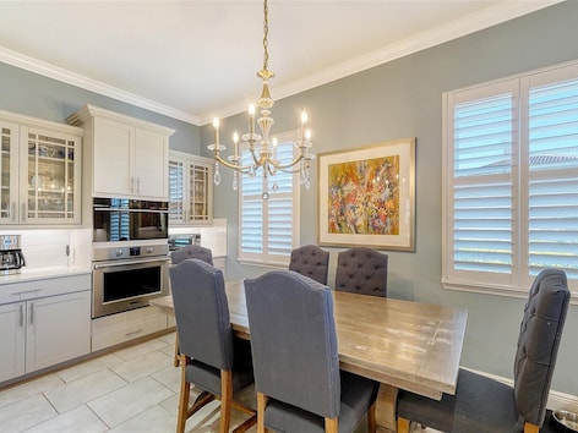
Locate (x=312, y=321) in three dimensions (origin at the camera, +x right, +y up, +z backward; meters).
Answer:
(0.10, -0.44, -1.25)

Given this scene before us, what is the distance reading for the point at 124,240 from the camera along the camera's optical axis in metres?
3.31

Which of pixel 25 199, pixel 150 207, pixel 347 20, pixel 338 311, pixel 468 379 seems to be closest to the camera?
pixel 468 379

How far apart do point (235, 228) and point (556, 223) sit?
3.43m

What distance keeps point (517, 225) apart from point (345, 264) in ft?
4.46

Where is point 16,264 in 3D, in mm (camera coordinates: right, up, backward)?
(-2587, -462, -2966)

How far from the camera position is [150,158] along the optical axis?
356cm

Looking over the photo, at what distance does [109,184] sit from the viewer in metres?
3.21

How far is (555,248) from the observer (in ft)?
6.65

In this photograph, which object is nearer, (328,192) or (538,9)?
(538,9)

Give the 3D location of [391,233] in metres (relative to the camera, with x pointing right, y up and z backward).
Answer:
(0.99, -0.16, -2.81)

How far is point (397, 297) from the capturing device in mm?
2777

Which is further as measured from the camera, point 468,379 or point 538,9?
point 538,9

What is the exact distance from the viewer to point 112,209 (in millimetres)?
3226

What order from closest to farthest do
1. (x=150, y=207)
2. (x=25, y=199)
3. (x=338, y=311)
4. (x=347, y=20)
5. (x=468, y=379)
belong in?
(x=468, y=379) < (x=338, y=311) < (x=347, y=20) < (x=25, y=199) < (x=150, y=207)

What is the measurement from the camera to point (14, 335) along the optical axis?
2.59m

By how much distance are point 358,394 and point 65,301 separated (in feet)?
9.22

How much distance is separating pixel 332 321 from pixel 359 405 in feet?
1.74

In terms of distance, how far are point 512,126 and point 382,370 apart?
2.12 meters

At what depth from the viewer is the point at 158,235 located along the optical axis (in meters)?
3.63

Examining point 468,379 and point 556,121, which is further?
point 556,121

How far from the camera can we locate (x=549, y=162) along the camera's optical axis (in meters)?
2.05

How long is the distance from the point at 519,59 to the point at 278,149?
245 cm
